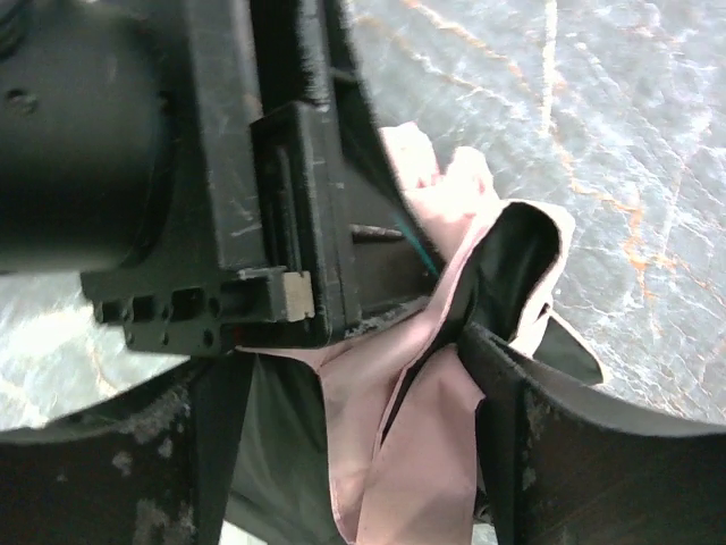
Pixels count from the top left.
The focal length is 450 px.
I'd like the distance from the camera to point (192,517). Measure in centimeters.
9
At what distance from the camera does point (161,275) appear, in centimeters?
10
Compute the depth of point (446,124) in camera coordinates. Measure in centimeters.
21
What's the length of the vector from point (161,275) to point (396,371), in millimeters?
73
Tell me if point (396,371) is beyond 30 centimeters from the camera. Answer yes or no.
No.
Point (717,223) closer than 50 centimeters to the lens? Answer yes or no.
Yes.
